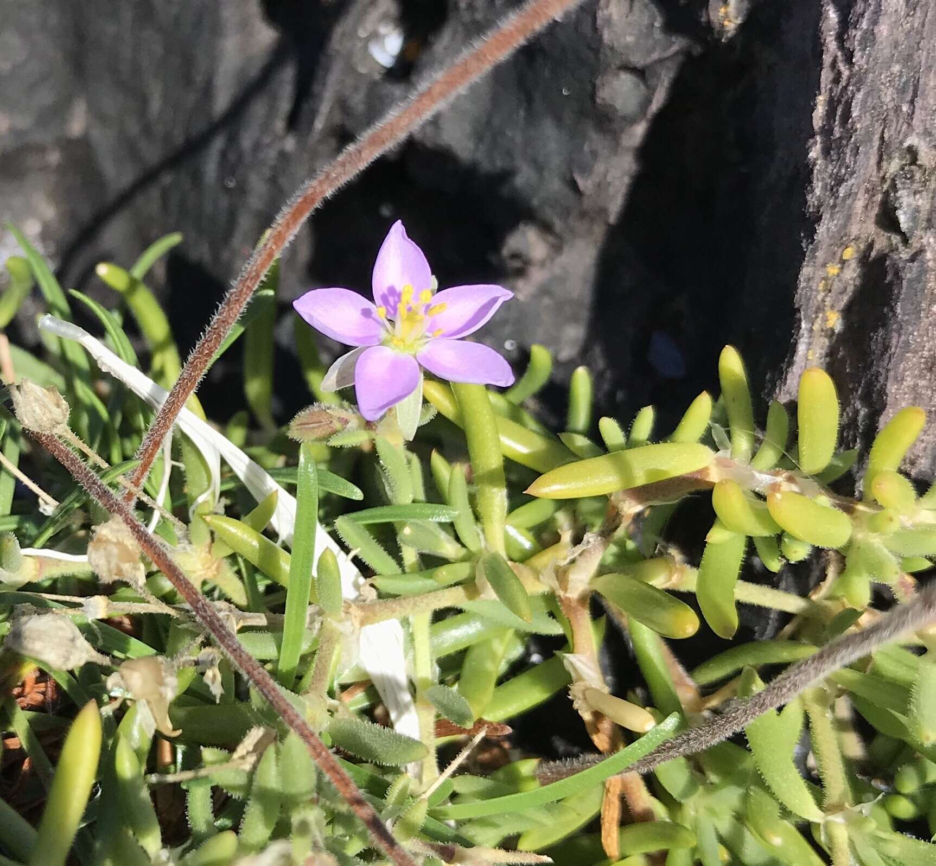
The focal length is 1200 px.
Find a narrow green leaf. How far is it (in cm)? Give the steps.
Position in the image: (567, 783)
Endpoints: (434, 816), (681, 725)
Span in the image = sqrt((681 - 434)^2 + (816 - 725)^2) = 263 px
True span: about 2.1 cm
Distance from the camera = focal length * true span / span in the image = 1200 * 2.1 / 263 = 9.6 cm
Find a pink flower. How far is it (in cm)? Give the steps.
Position in the image: (405, 329)
Endpoints: (297, 312), (508, 364)
Span in the image = sqrt((508 - 297)^2 + (364 - 312)^2) = 217 px
True span: about 1.9 cm
Distance from the camera = focal length * true span / span in the image = 1200 * 1.9 / 217 = 10.5 cm
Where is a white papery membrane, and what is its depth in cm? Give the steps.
Position in the image: (282, 521)
Endpoints: (51, 316), (418, 739)
Span in the image = sqrt((418 - 51)^2 + (739 - 316)^2) = 560 px
True span: about 5.0 cm
Distance from the camera = focal length * true span / span in the image = 1200 * 5.0 / 560 = 10.7 cm
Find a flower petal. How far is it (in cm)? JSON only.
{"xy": [465, 362], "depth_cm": 10.0}
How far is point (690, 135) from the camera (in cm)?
12.6
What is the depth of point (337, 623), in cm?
9.9
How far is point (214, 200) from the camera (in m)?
0.15
